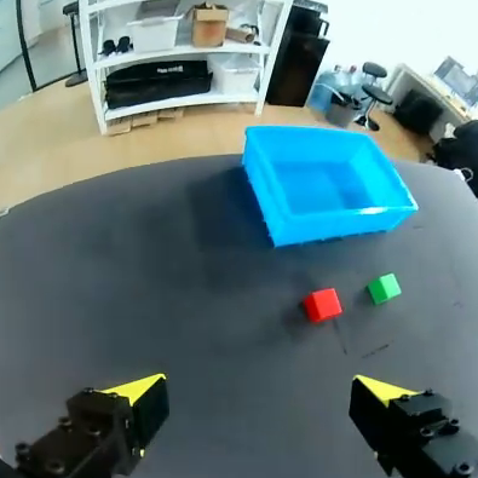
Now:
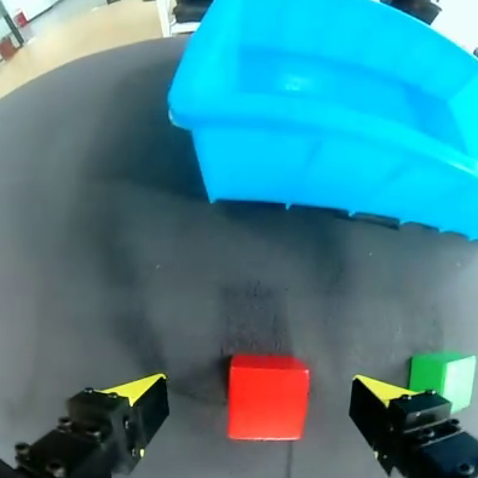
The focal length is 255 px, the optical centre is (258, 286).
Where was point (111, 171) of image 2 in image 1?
[221, 242]
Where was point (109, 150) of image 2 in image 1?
[213, 232]
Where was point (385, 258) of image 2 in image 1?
[341, 252]
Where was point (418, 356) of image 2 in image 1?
[369, 284]
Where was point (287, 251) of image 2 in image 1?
[307, 259]
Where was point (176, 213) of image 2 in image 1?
[262, 255]
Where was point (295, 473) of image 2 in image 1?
[346, 344]
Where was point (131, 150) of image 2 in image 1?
[226, 231]
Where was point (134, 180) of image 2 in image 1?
[236, 245]
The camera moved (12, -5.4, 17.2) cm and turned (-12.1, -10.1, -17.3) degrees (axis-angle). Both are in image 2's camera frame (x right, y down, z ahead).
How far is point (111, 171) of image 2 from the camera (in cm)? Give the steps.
Match in image 1: (221, 242)
Lens distortion: too large to triangulate
Depth by eye ~ 11.9 cm
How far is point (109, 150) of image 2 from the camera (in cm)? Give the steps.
Match in image 1: (213, 232)
Lens distortion: too large to triangulate
Depth by eye ~ 12.1 cm
